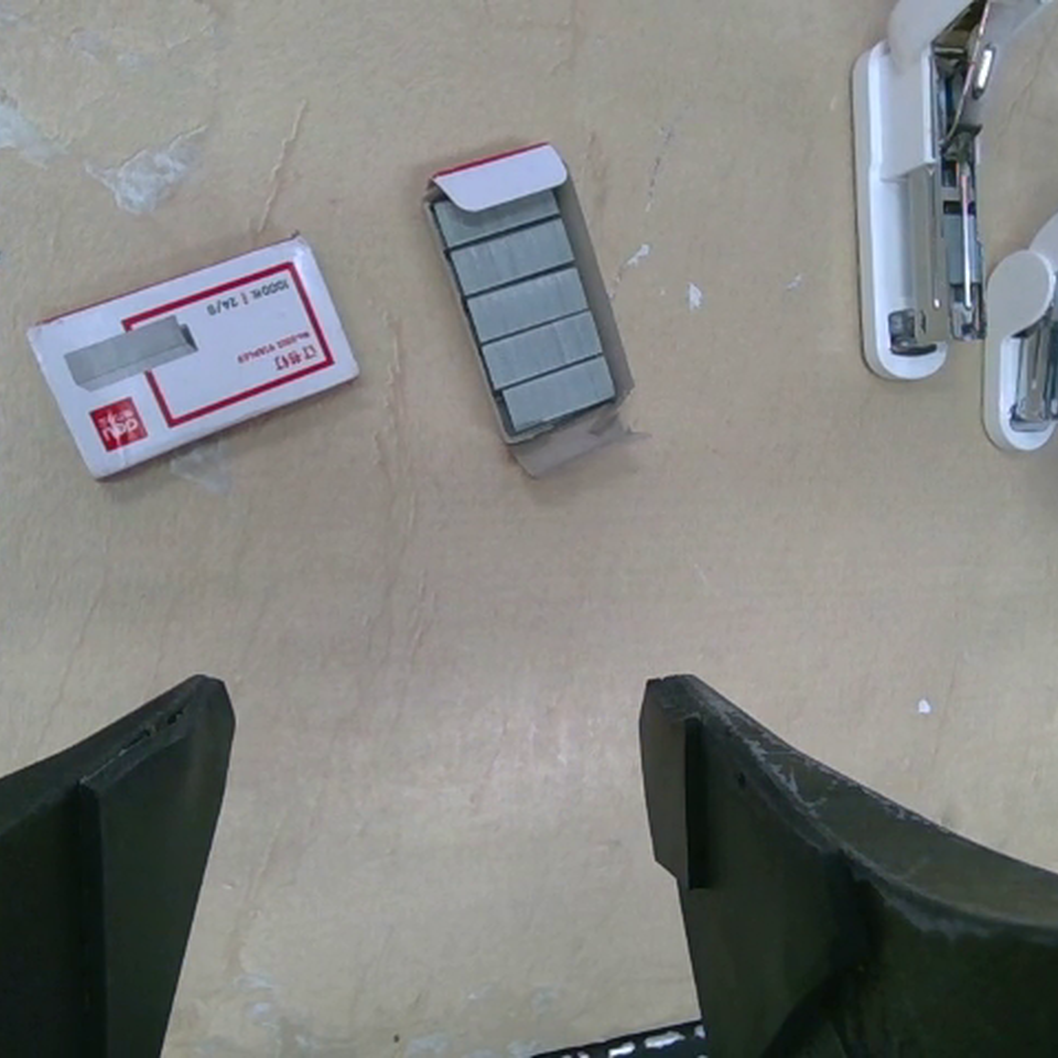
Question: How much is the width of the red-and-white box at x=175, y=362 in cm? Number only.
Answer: 3.6

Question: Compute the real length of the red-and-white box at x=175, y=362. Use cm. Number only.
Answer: 6.8

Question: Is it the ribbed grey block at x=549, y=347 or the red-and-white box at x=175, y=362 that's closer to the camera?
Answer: red-and-white box

